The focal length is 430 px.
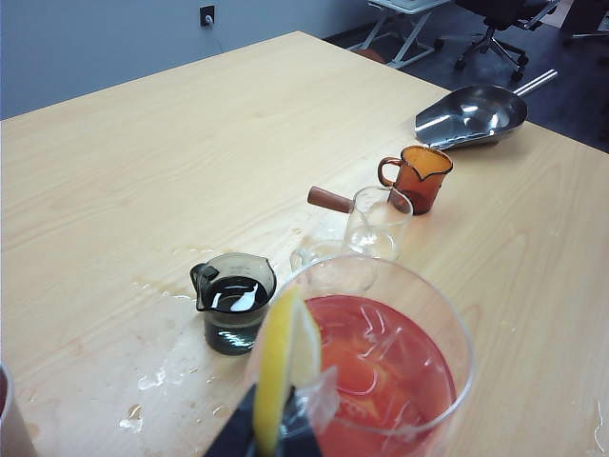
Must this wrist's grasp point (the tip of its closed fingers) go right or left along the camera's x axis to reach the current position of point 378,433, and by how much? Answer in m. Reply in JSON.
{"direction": "right", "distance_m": 0.029}

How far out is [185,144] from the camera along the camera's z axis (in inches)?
21.86

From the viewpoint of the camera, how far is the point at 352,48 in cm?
313.3

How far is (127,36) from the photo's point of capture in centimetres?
181.2

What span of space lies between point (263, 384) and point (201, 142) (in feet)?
1.696

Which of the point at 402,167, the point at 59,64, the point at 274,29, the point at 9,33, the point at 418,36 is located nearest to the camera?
the point at 402,167

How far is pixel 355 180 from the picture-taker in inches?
21.58

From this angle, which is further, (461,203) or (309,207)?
(461,203)

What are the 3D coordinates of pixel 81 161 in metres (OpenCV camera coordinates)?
(-0.267, -0.079, 0.501)

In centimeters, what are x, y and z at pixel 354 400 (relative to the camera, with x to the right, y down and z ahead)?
(1.4, 5.7, 14.4)

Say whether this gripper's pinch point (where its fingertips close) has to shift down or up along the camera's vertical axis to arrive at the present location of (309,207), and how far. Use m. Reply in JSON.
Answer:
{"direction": "up", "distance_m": 0.064}

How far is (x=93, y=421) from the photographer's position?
0.963ft

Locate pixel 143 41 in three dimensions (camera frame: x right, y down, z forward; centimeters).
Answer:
(-73.6, -81.8, 188.7)

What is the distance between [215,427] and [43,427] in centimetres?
11.2

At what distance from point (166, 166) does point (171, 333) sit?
0.782 feet

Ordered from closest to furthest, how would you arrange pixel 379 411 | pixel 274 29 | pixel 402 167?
pixel 379 411, pixel 402 167, pixel 274 29

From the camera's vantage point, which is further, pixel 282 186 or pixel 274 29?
pixel 274 29

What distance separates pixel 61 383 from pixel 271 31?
260.3 centimetres

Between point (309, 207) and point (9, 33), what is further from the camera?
point (9, 33)

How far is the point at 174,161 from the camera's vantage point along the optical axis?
0.526 metres

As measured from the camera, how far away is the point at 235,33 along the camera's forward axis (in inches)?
91.83

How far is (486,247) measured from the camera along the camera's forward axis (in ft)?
1.589

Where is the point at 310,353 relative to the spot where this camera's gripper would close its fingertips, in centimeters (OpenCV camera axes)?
(0.9, -0.5, 2.1)

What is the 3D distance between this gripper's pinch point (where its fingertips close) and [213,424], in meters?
0.237

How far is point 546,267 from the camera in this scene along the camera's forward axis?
18.58 inches

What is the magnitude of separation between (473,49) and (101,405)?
341.5 centimetres

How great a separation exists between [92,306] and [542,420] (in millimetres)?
372
